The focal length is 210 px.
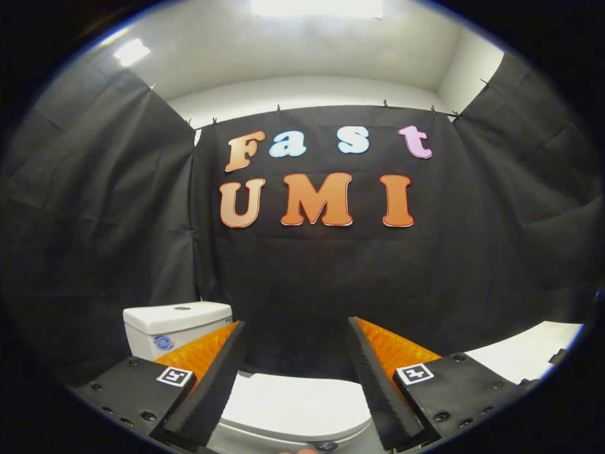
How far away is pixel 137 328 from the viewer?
0.369 m

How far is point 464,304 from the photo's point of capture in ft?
2.870

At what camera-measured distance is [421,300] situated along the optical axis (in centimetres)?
95.1

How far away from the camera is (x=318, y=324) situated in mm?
1050

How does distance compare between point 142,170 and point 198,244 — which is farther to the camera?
point 198,244

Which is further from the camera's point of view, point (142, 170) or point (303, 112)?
point (303, 112)

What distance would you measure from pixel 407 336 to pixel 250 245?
1.081 metres

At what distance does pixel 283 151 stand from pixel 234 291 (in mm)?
991

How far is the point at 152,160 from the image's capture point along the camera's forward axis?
0.958 meters

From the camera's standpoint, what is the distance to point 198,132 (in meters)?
1.329

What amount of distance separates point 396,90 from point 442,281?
1468 millimetres

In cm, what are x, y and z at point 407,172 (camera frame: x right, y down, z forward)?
(57.1, -35.0, 102.9)

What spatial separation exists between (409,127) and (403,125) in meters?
0.038

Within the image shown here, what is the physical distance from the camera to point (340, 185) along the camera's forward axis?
1.087 m

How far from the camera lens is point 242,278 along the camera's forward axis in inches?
45.50

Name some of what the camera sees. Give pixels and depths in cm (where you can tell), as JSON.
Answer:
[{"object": "bright ceiling light", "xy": [316, 5]}, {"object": "tank", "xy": [176, 324], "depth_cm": 44.3}, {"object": "closed lid", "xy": [293, 405]}]

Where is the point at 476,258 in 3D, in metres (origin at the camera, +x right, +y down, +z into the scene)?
(0.976, 0.184, 0.892)
